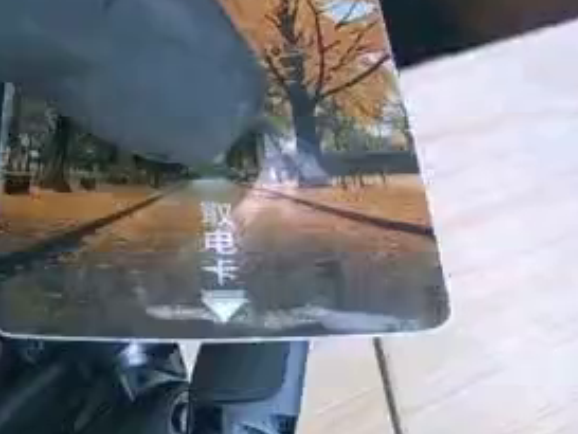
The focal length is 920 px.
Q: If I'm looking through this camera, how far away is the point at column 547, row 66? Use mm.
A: 324 mm
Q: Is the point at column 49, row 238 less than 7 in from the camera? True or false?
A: true
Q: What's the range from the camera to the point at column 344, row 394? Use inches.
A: 11.6 in
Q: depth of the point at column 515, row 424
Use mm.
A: 334 mm
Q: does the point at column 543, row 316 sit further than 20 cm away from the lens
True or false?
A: true
